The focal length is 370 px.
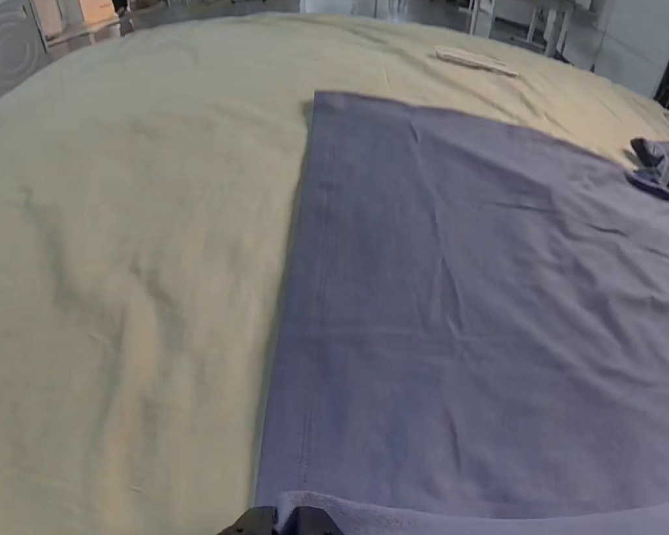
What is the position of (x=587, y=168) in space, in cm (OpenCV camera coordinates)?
(28.2, -12.5, 35.6)

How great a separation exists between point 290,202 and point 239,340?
0.114 metres

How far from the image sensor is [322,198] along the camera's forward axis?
10.19 inches

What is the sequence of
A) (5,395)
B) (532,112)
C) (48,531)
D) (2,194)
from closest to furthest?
1. (48,531)
2. (5,395)
3. (2,194)
4. (532,112)

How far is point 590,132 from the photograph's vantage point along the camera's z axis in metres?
0.453

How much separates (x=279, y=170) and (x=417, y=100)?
226 mm

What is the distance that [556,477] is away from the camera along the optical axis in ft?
0.446

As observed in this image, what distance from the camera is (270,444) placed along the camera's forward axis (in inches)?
5.56

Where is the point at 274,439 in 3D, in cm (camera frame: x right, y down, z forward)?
(-2.5, 7.2, 14.3)

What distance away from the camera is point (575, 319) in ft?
0.665

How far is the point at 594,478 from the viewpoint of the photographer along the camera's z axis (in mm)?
135

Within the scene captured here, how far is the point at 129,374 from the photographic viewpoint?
0.518ft

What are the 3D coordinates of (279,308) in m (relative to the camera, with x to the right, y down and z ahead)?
(-0.028, 0.021, 0.191)

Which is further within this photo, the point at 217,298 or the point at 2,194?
the point at 2,194

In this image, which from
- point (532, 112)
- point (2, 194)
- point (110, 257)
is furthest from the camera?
point (532, 112)

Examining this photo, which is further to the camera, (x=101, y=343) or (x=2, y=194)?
(x=2, y=194)

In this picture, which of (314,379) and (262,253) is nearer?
(314,379)

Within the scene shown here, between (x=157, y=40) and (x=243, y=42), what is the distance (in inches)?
10.85

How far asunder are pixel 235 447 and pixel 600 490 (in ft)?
0.590

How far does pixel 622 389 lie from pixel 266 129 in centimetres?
34.3

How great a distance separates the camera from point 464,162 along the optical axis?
0.312 metres

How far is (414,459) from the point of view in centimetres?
14.1

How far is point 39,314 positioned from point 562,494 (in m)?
0.306
